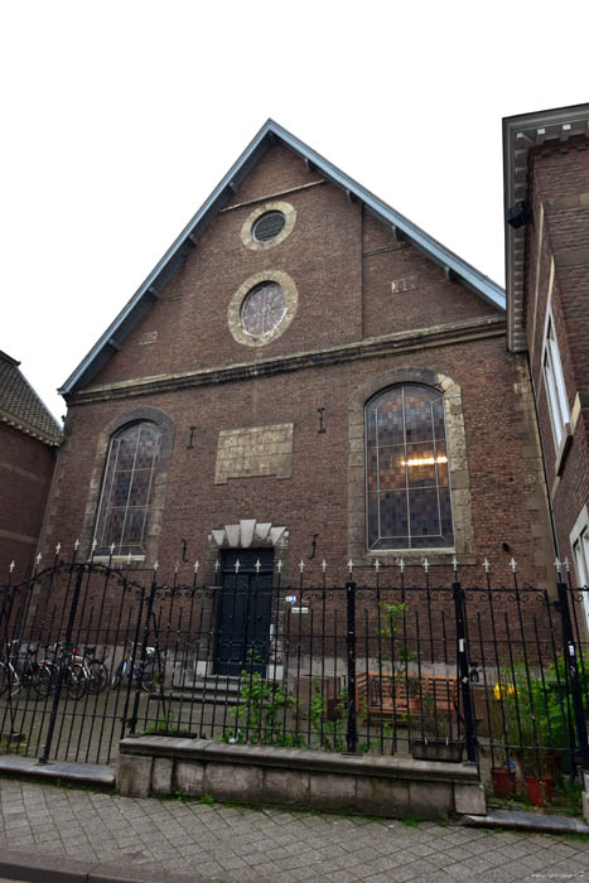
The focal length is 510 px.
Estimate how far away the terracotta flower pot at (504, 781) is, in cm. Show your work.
Opposite edges: (503, 767), (503, 798)
Actual size ~ 30.6 cm
Apparent size = 798 - 767 = 31 px
Depth = focal length * actual size / apparent size = 510 * 30.6 / 31 = 503.4 cm
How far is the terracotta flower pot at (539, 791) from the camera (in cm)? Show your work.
Opposite edges: (537, 776), (537, 808)
Actual size ~ 29.8 cm
Apparent size = 808 - 776 = 32 px
Depth = focal length * actual size / apparent size = 510 * 29.8 / 32 = 474.9 cm
